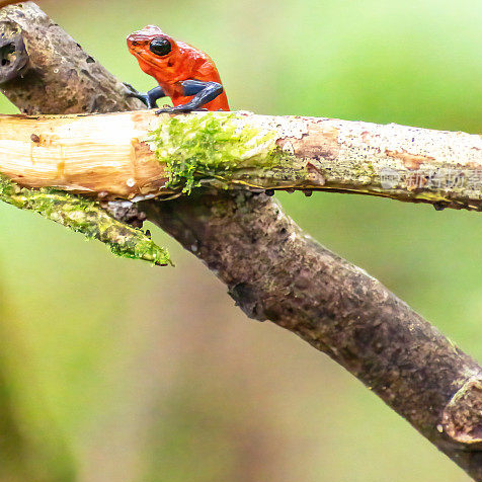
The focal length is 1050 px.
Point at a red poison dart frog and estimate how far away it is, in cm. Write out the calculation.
Pixel: (176, 73)
Edges: (130, 34), (228, 109)
Size in pixels = √((228 - 130)² + (109 - 34)²) = 123 px
True size ≈ 2.1 cm
Distance = focal length · true size / size in pixels = 1050 · 2.1 / 123 = 17.9 cm
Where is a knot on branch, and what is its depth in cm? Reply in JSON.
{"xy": [475, 413], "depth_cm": 16.1}
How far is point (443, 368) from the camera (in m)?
0.166
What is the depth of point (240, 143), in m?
0.148
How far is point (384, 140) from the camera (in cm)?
14.3
